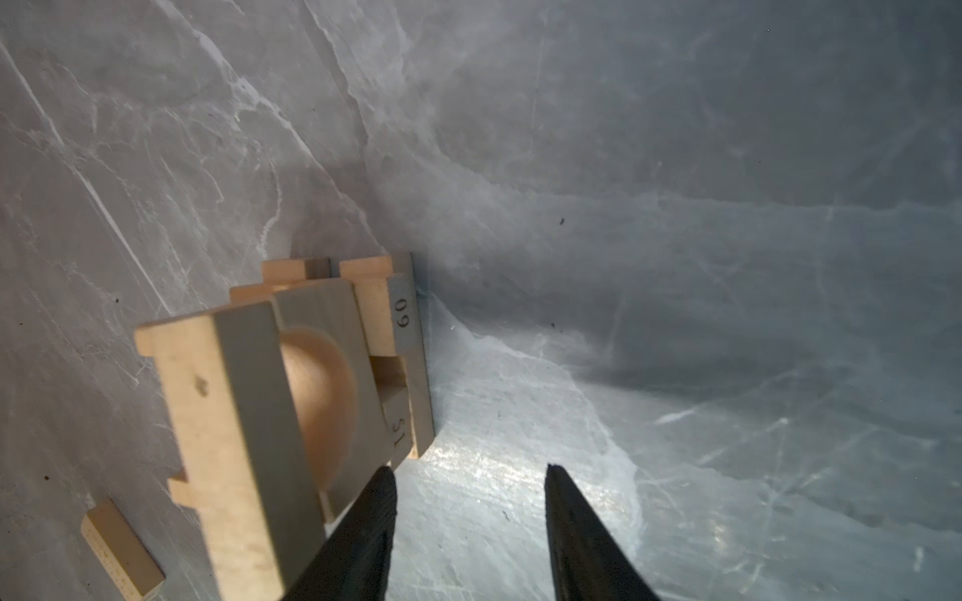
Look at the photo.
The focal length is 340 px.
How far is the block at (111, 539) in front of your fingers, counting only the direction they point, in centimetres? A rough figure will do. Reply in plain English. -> Along the tool axis, the block at (111, 539) sits beyond the tool tip by 9 centimetres.
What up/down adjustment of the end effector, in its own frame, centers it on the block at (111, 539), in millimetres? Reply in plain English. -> For the arm to point straight at the block at (111, 539), its up/down shift in gripper coordinates is 179 millimetres down.
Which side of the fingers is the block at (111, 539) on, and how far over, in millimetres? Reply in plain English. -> Measured left/right from the fingertips, the block at (111, 539) sits 263 millimetres to the left.
